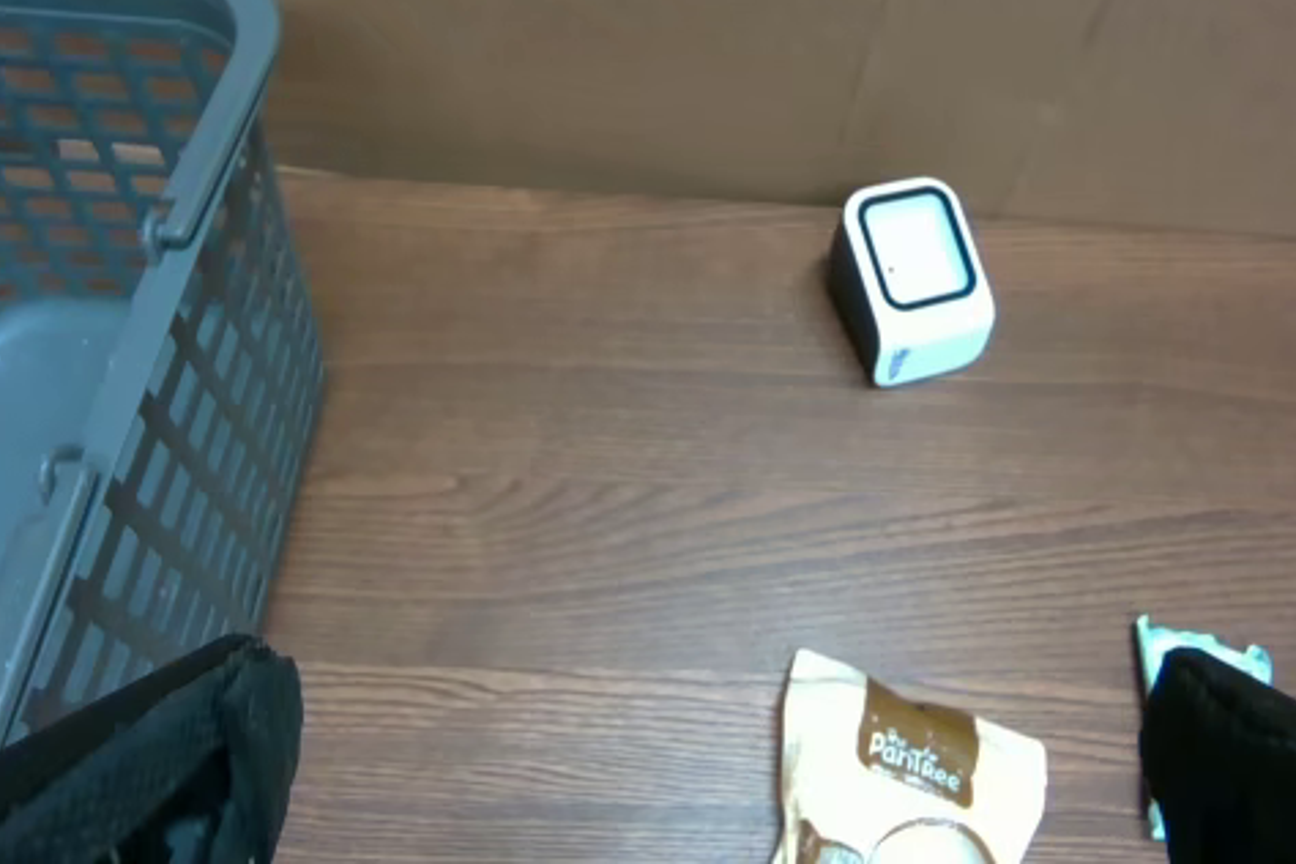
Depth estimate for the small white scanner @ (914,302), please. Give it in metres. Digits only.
0.605
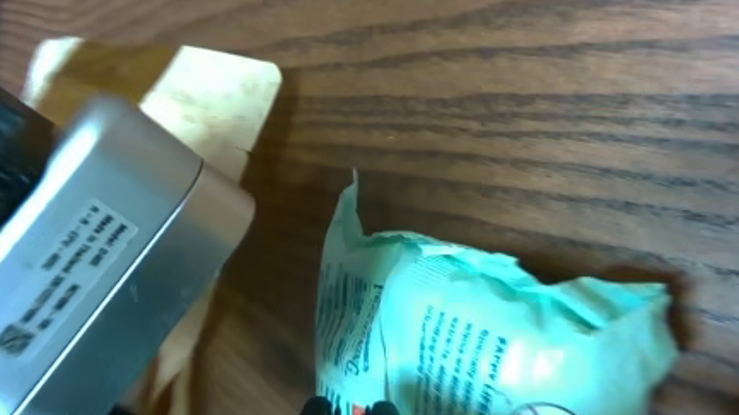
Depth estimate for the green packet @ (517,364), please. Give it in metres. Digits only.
0.092
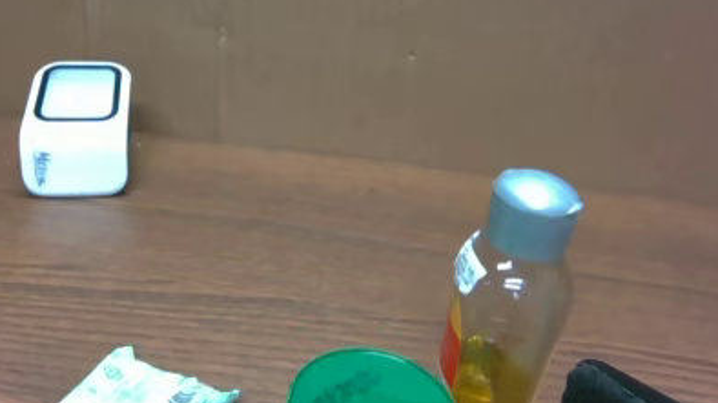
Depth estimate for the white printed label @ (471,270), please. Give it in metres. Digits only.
0.229
